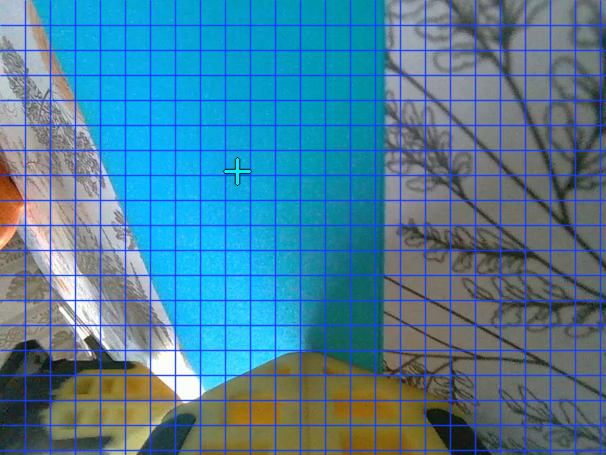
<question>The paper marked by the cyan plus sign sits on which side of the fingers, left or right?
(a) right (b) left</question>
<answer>(b) left</answer>
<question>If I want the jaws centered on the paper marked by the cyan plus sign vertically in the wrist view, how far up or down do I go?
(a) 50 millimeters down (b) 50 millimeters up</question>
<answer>(b) 50 millimeters up</answer>
